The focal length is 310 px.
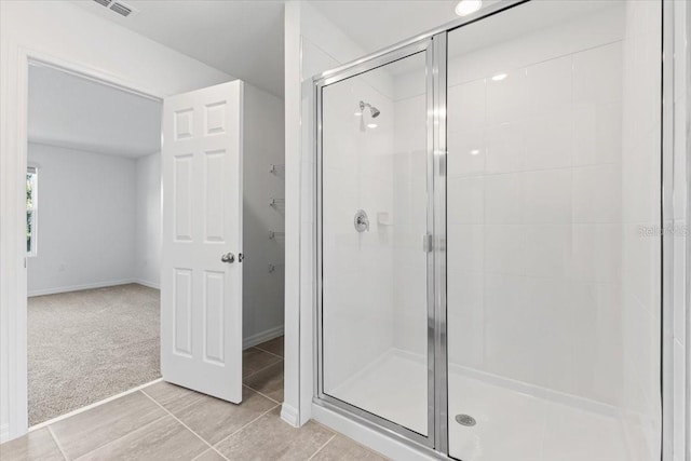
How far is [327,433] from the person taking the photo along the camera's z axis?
1784 millimetres

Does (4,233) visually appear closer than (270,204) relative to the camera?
Yes

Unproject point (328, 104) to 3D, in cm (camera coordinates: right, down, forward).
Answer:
(-10, -79, 196)

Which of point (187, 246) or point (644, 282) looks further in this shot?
point (187, 246)

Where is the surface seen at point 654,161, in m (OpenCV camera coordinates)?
(1.03, -0.23, 1.05)

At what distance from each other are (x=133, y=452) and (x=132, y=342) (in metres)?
1.87

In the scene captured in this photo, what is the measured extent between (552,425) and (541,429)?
0.07 metres

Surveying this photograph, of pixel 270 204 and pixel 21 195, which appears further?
pixel 270 204

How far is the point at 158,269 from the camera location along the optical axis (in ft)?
19.5

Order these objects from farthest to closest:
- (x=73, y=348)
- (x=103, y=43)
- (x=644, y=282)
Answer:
(x=73, y=348) > (x=103, y=43) > (x=644, y=282)

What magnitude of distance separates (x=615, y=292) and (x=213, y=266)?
7.71 feet

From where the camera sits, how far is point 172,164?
2.35 metres

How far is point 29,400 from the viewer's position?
2.06 metres

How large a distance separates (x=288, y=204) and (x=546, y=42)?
5.73 feet

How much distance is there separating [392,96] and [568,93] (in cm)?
96

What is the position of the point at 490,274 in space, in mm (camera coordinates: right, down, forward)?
(941, 287, 2035)

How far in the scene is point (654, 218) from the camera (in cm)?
105

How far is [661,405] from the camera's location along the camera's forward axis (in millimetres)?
940

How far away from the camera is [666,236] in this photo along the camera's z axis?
35.7 inches

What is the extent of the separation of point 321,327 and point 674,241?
163 cm

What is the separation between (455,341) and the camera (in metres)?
1.71

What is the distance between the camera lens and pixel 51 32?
1828mm

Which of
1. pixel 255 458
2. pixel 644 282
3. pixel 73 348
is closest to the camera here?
pixel 644 282
